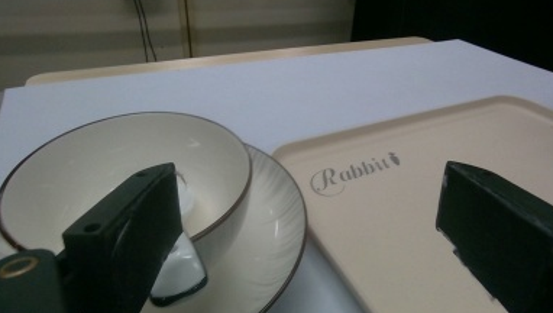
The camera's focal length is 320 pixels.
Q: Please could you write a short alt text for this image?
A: White dishware and a beige tray on a table, seen from a gripper's camera.
Q: Could you figure out which of the bowl seen at (102, 164) and point (64, 65) is farther away? Reply in plain English.
A: It's point (64, 65).
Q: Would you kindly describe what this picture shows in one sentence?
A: Dark gripper jaws reach over a white table, with a dark-rimmed white bowl or cup on a matching saucer at the left and a beige tray marked "Rabbit" at the right.
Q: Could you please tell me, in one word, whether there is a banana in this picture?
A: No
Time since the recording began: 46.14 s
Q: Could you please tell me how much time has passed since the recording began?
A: 46.14 s have passed since the recording began.
Q: checking depth order, point (267, 149) or point (463, 244) nearer the camera? Reply in plain English.
A: Point (463, 244) is in front.
Q: In this picture, how far from the camera is the tray seen at (406, 194)? Reply in plain English.
A: Maybe 26.0 cm.
Q: Taking depth into account, what's the distance between the bowl seen at (102, 164) and point (267, 149)? Reply in plain English.
A: Roughly 15.2 cm.
